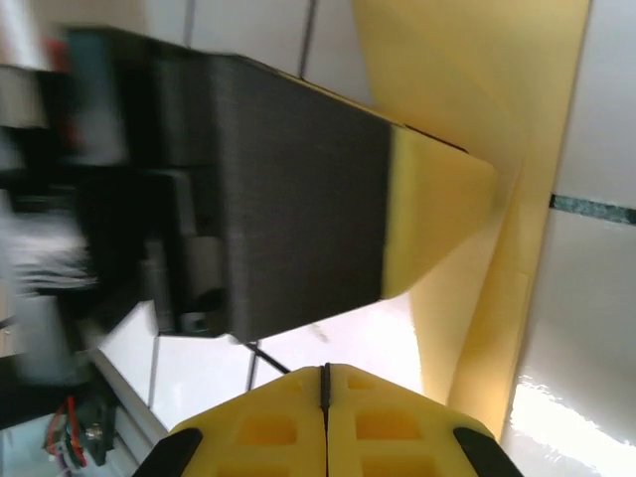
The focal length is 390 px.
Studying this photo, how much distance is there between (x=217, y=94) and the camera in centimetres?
6.9

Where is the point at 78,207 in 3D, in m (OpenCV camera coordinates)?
(-0.040, -0.006, 0.065)

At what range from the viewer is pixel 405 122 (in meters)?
0.137

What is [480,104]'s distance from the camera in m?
0.120

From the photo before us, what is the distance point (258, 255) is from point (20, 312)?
45 millimetres

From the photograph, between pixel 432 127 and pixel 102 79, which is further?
pixel 432 127

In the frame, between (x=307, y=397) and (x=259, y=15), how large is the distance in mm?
177

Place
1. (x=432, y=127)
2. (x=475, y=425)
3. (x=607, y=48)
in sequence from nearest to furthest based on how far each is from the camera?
(x=475, y=425) → (x=607, y=48) → (x=432, y=127)

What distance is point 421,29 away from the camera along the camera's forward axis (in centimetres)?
13.1

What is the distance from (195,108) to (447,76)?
0.288 feet

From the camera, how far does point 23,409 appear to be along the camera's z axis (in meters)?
0.334

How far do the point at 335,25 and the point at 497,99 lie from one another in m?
0.075

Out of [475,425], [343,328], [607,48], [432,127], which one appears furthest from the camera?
[343,328]

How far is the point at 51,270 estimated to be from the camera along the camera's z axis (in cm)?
6.8

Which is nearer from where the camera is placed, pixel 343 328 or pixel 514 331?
pixel 514 331

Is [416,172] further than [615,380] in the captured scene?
No

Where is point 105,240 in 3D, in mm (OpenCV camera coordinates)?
(-39, 0, 73)

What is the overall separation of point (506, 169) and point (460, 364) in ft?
0.208

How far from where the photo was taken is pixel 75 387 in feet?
1.141

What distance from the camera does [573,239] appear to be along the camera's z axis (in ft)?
0.345

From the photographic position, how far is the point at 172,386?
0.851 ft

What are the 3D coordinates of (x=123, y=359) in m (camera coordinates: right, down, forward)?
(-0.155, 0.093, 0.311)

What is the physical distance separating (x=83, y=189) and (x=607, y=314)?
124mm
